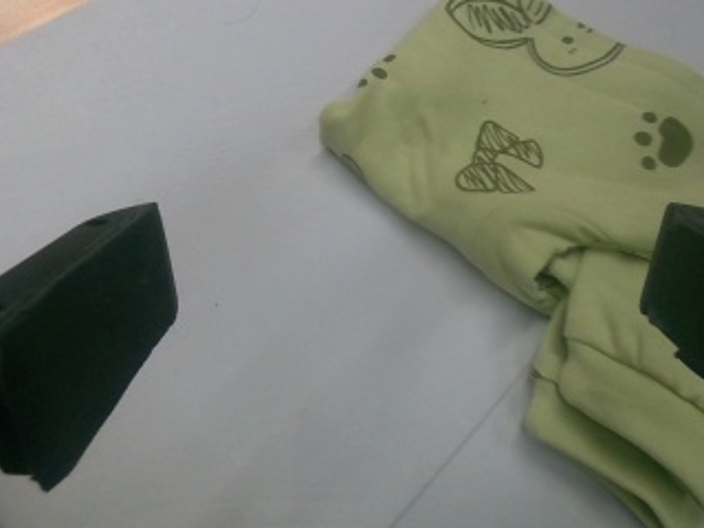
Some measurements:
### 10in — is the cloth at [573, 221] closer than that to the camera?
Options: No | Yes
Yes

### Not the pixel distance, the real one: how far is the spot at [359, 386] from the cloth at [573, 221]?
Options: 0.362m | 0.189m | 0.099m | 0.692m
0.099m

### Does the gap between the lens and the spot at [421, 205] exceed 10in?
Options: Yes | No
No

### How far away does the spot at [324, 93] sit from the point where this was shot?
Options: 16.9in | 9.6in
9.6in

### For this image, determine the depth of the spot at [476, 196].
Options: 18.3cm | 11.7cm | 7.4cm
18.3cm

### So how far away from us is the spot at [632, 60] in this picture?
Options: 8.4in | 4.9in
8.4in

